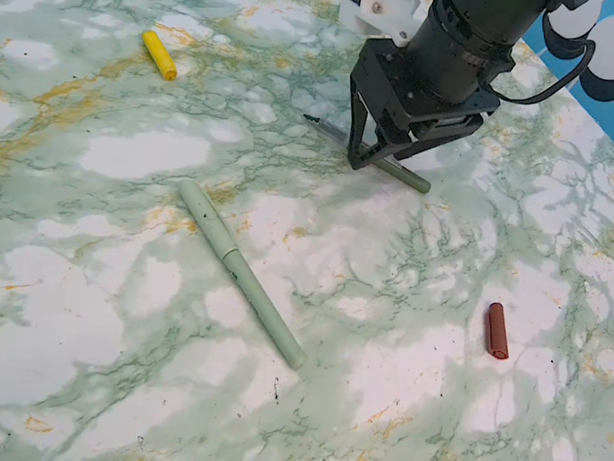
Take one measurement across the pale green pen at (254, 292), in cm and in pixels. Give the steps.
Real size: about 13.8 cm
Edges: (182, 180), (301, 365)
Size in pixels = sqrt((301 - 182)^2 + (365 - 180)^2) = 220 px
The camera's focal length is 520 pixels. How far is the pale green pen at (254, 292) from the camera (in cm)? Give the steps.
Depth = focal length * real size / size in pixels = 520 * 13.8 / 220 = 32.6 cm
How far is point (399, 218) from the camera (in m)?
0.426
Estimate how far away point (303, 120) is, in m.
0.444
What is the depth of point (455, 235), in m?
0.443
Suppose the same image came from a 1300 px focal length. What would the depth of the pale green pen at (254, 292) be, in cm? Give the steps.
Depth = focal length * real size / size in pixels = 1300 * 13.8 / 220 = 81.5 cm
